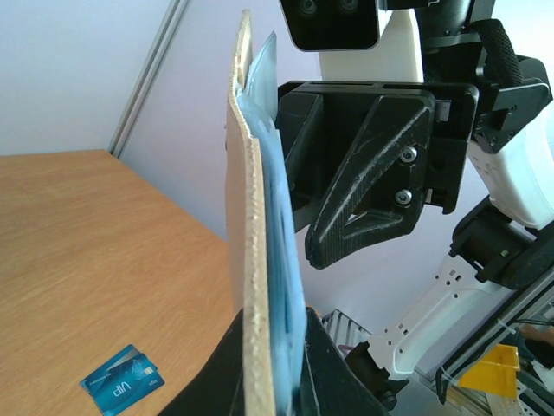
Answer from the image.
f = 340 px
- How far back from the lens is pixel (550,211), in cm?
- About 36.1 cm.
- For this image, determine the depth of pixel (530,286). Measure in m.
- About 0.698 m.
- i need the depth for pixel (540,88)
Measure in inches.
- About 9.1 in.
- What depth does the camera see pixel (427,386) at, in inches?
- About 30.7 in.
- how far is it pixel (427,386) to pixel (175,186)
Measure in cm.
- About 78.5 cm.
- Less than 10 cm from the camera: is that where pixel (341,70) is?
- No.
